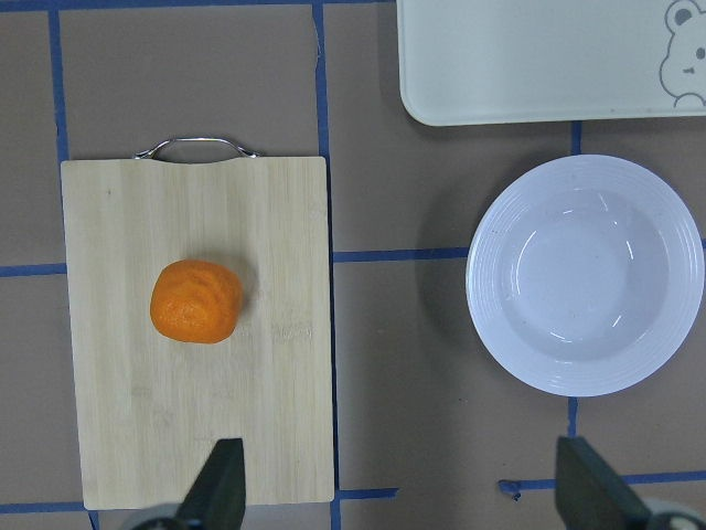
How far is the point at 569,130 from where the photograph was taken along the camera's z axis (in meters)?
0.495

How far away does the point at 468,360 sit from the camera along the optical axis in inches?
20.24

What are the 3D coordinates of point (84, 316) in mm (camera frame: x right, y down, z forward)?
(-263, 50, 488)

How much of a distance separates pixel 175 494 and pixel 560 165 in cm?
47.9

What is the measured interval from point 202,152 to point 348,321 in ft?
0.697

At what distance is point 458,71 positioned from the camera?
0.483 meters

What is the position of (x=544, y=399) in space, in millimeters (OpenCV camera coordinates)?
(184, 137, 521)

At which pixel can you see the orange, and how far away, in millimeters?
(196,301), 424 millimeters

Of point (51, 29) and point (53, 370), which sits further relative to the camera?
point (53, 370)

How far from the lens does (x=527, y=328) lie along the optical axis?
1.616 feet

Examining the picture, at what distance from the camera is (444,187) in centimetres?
49.7

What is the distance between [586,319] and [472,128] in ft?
0.711

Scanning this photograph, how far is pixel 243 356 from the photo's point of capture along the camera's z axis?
1.624 ft

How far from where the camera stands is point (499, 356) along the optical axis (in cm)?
47.9

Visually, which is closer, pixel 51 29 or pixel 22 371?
pixel 51 29

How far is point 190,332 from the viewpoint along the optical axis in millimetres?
427

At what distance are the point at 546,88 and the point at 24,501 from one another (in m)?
0.653
